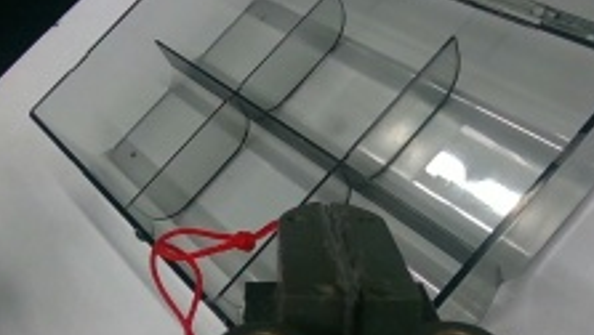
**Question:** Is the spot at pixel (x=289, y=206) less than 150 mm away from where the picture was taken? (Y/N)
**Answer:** N

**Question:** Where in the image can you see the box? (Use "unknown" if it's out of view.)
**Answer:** (x=566, y=206)

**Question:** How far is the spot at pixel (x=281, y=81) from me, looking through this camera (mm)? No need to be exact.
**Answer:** 234

